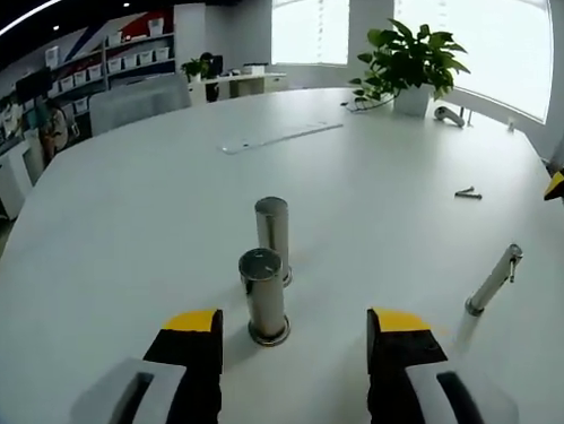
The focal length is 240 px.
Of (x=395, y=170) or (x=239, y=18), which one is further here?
(x=239, y=18)

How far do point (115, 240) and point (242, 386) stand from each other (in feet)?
0.635

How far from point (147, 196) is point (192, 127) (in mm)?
340

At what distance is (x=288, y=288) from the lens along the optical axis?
0.167 meters

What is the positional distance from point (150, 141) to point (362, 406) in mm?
582

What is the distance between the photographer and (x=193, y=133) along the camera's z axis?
1.633ft

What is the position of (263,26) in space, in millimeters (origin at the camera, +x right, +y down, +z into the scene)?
(-368, -3394, 3415)

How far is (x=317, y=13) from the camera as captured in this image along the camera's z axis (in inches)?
99.90

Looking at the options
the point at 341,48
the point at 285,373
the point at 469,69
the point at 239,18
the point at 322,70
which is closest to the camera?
the point at 285,373

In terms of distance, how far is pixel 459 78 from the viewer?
1566 millimetres

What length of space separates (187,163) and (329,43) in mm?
3319

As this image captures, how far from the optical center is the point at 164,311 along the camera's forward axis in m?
0.146

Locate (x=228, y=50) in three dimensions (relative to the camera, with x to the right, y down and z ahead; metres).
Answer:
(-1.245, -3.659, 4.441)

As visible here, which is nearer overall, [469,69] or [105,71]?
[469,69]

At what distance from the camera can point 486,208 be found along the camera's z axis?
0.789ft

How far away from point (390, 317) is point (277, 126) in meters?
0.491

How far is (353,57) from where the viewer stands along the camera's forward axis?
7.893 ft

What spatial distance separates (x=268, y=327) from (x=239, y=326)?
2.9 cm

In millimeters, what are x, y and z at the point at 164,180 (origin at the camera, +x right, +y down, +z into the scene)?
(-169, -44, 311)

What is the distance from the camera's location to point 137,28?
3.095 meters

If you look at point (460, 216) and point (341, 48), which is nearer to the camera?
point (460, 216)

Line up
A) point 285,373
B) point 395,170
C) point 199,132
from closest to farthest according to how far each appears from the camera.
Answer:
point 285,373
point 395,170
point 199,132

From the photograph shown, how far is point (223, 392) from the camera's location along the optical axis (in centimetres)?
10.3
